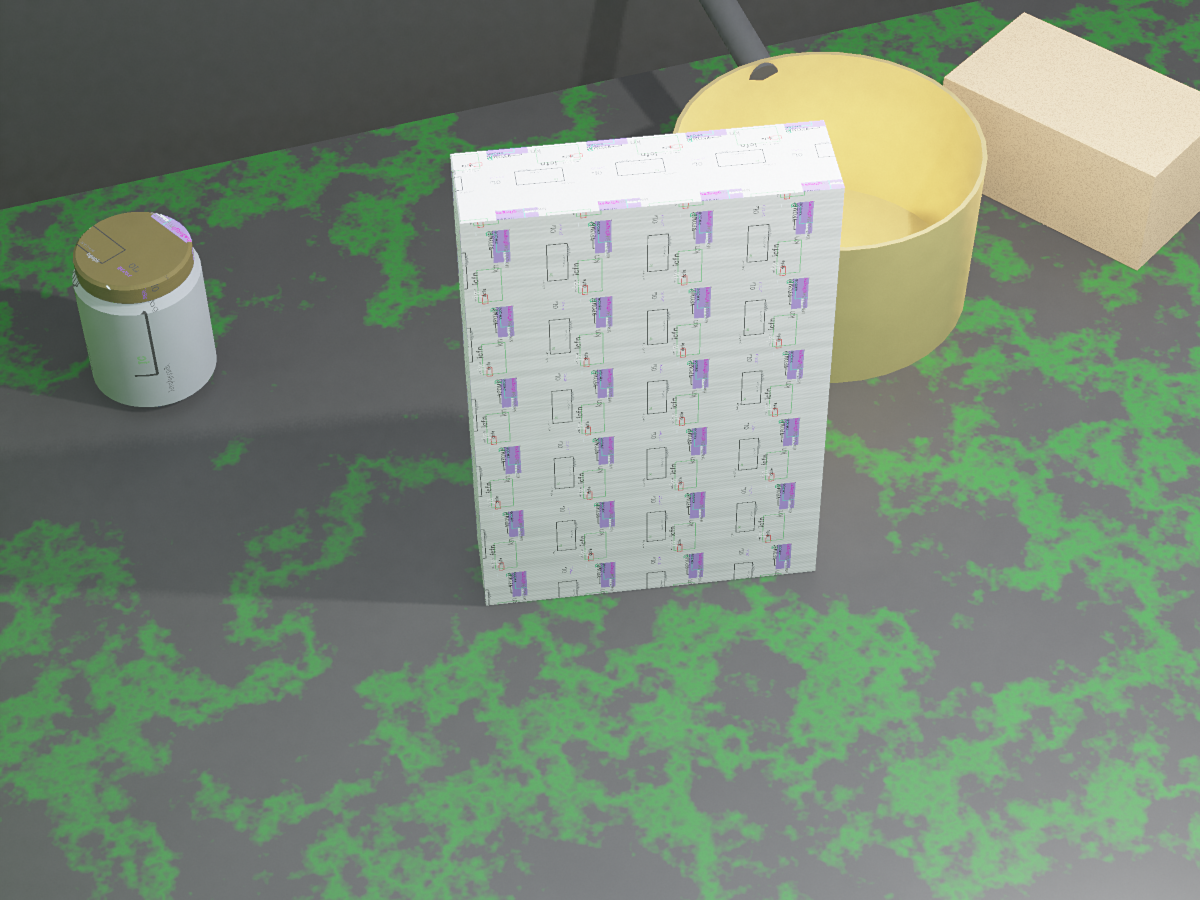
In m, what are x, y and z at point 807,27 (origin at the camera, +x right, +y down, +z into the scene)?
(0.160, -0.326, 1.895)

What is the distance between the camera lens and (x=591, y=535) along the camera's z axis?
141.6 centimetres

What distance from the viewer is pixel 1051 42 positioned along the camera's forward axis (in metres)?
1.690

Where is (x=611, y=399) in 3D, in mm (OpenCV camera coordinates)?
(6, -27, 1339)

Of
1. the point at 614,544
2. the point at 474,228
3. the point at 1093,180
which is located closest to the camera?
the point at 474,228

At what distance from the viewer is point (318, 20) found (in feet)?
5.726

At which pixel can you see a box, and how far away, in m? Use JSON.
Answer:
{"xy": [648, 356], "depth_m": 1.320}

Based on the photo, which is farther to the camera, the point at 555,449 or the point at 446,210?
the point at 446,210

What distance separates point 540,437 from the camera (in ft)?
4.440

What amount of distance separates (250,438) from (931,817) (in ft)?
1.630

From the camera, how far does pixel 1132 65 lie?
167.1 centimetres

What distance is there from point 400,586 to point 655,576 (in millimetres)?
152

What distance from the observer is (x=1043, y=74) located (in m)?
1.665

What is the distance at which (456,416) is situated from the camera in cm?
155.9

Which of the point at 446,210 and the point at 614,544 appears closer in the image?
the point at 614,544

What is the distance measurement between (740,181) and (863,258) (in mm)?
259

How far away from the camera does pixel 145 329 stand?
1.513m

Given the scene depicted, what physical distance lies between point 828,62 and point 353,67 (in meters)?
0.364
